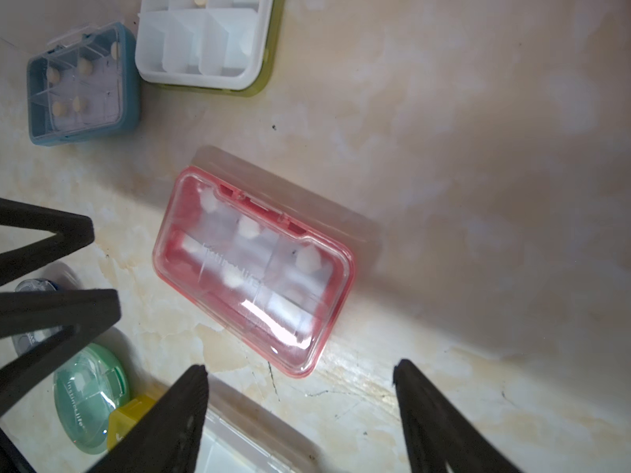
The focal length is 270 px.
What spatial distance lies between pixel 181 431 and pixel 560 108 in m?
0.179

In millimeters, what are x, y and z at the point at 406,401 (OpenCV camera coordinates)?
(30, 52, 93)

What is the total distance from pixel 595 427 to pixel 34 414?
1.377 ft

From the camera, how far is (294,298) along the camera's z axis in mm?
154

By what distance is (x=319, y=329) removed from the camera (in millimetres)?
149

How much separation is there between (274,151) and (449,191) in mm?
96

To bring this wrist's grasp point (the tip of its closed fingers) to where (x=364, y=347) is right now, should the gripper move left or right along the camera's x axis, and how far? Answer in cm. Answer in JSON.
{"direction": "right", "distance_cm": 3.0}

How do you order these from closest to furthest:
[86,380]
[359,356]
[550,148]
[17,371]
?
1. [17,371]
2. [550,148]
3. [359,356]
4. [86,380]

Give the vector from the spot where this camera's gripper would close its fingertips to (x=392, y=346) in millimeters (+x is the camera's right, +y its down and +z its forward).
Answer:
(44, 4, 43)

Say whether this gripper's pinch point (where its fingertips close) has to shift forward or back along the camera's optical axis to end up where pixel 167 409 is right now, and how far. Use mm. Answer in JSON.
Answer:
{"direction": "back", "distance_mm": 25}

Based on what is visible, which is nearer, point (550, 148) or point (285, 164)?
point (550, 148)

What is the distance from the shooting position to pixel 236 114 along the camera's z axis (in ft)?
0.532

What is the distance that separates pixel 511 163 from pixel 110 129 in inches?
9.36

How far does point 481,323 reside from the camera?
0.127 m

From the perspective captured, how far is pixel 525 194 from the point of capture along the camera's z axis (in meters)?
0.120

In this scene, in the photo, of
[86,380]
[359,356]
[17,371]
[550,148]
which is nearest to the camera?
[17,371]

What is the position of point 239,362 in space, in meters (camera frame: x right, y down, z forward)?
(-0.049, 0.074, 0.168)

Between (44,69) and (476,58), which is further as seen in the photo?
(44,69)

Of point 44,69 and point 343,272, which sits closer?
point 343,272

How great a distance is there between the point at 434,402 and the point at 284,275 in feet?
0.320

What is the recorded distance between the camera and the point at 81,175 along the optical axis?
211mm

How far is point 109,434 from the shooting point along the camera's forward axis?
0.577ft

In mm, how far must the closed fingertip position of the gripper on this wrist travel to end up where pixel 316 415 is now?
73

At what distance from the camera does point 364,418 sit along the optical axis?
145mm

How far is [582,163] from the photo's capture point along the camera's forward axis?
0.113m

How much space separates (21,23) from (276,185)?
1.024ft

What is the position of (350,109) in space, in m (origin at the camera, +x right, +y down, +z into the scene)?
(0.018, -0.063, 0.141)
